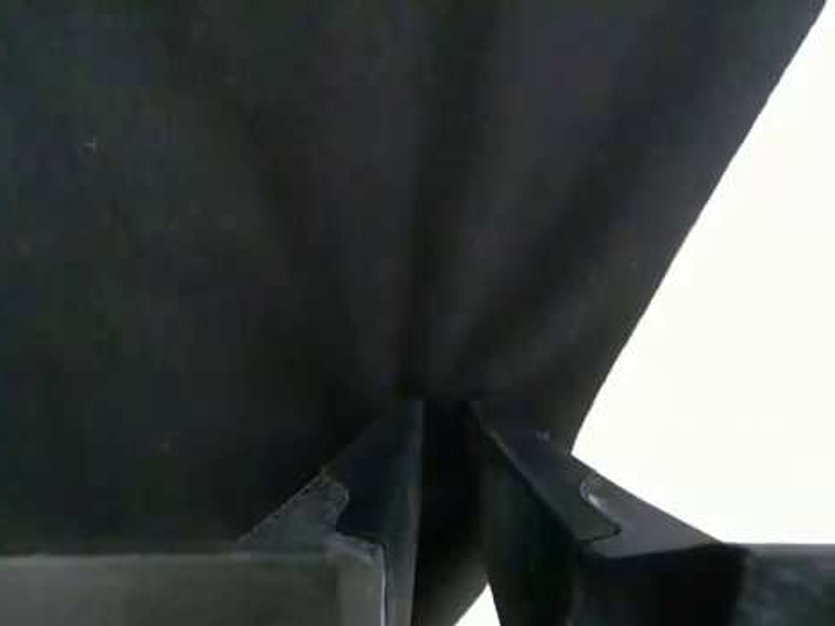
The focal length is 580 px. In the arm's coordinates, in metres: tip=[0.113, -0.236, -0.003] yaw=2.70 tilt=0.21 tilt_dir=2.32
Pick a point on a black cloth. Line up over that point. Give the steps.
Black cloth: at (424, 376)
Going straight down, the gripper lands at: (434, 423)
Gap right in the picture ≈ -0.001 m
Gap up in the picture ≈ 0.009 m
Picture right, in the arm's axes = (cos(yaw), sin(yaw)) = (cos(2.70), sin(2.70)) = (-0.904, 0.427)
Picture up, in the arm's axes = (-sin(yaw), cos(yaw)) = (-0.427, -0.904)
Move = gap right × picture right + gap up × picture up = -0.001 × (-0.904, 0.427) + 0.009 × (-0.427, -0.904) = (-0.003, -0.009) m
Target = tip + move = (0.113, -0.236) + (-0.003, -0.009) = (0.110, -0.245) m
Distance to move = √((-0.003)² + (-0.009)²) = 0.009 m
Lined up already (within 0.02 m)? 0.009 < 0.02, so yes
